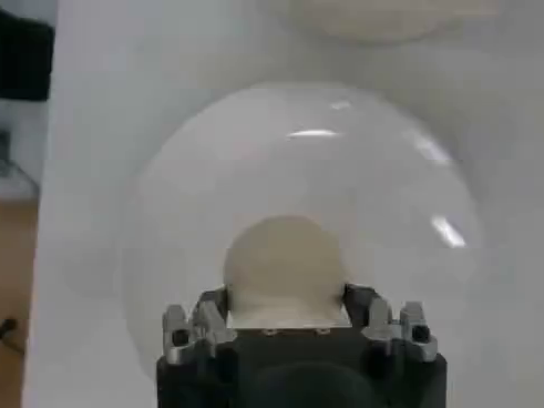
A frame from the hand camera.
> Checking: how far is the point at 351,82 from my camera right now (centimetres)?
About 33.3 centimetres.
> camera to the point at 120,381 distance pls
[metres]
The camera is 0.304 metres from the point at 120,381.
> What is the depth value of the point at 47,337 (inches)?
It's 11.8 inches away.
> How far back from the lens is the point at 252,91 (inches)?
Roughly 11.6 inches.
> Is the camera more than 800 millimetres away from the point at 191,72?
no
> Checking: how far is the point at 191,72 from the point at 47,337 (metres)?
Roughly 0.258 metres in a straight line.
